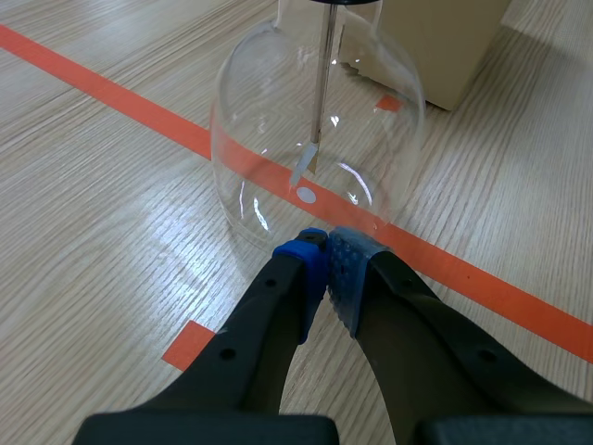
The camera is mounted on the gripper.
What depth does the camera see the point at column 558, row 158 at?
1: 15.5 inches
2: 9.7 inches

2

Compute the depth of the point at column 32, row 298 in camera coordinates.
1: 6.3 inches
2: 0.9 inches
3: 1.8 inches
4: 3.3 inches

1

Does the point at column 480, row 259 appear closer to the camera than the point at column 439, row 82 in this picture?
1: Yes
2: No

1

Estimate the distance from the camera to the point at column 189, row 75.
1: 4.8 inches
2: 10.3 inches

2

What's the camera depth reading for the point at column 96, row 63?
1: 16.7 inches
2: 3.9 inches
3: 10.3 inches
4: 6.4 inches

3

